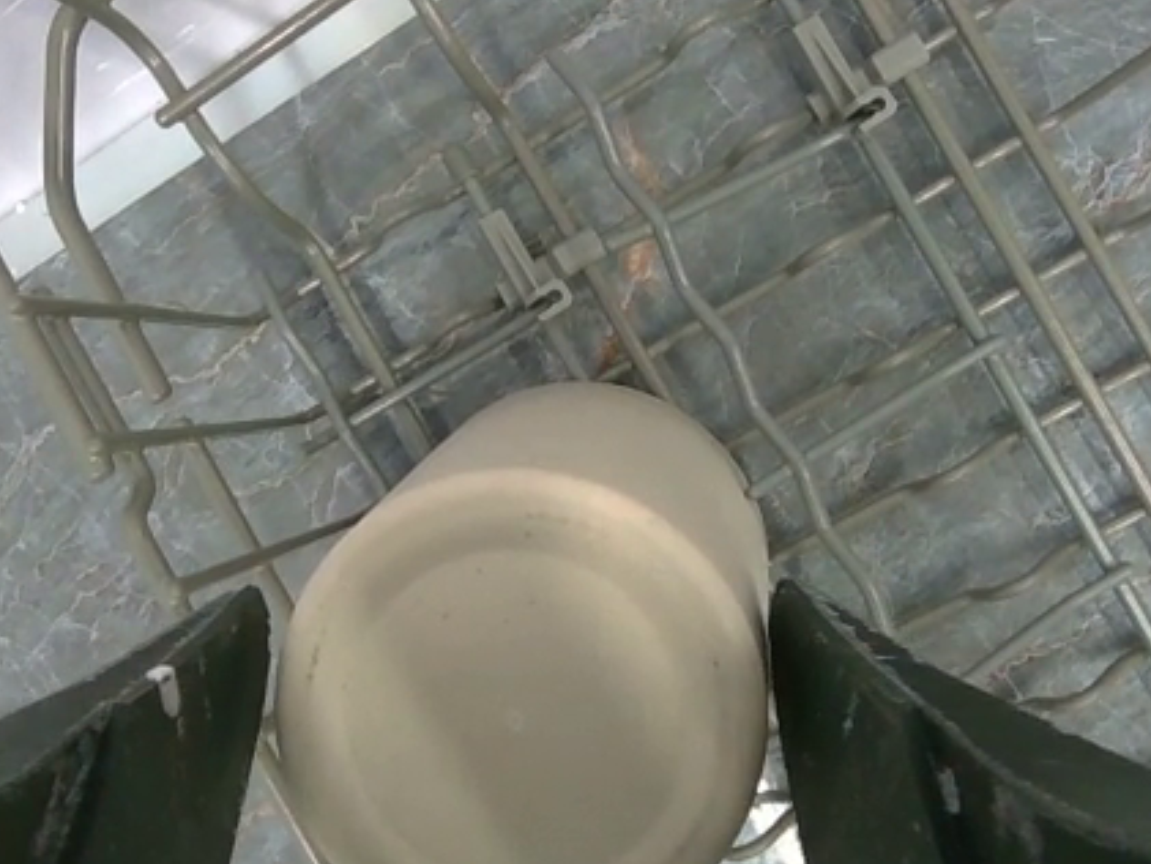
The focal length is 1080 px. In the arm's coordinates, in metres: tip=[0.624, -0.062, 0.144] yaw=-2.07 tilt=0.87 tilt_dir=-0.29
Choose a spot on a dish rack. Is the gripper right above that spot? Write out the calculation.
Dish rack: pixel (1021, 307)
Going straight down, the gripper lands at: (517, 610)
Error right in the picture ≈ 0.087 m
Error up in the picture ≈ 0.053 m
Picture right, in the arm's axes = (cos(yaw), sin(yaw)) = (cos(-2.07), sin(-2.07)) = (-0.479, -0.878)
Picture up, in the arm's axes = (-sin(yaw), cos(yaw)) = (0.878, -0.479)
Move = error right × picture right + error up × picture up = 0.087 × (-0.479, -0.878) + 0.053 × (0.878, -0.479) = (0.005, -0.102) m
Goal = tip + move = (0.624, -0.062) + (0.005, -0.102) = (0.629, -0.164) m
Distance to move = √(0.005² + (-0.102)²) = 0.102 m
Lined up (within 0.02 m)? 0.102 ≥ 0.02, so no
